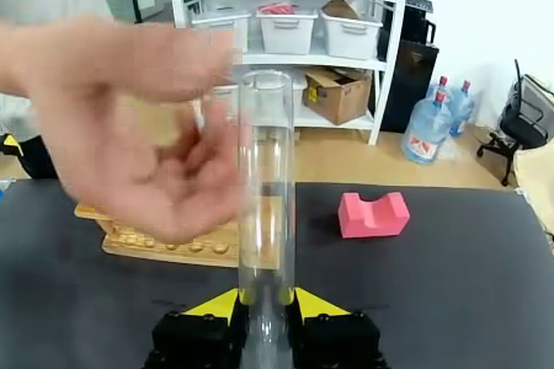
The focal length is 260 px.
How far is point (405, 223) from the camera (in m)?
0.294
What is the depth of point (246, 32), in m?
1.152
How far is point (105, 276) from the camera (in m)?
0.268
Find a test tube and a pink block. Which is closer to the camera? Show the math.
Test tube: at (265, 89), depth ≈ 9.8 cm
Pink block: at (383, 217), depth ≈ 30.1 cm
Compare the depths: 9.8 < 30.1
Closer: test tube
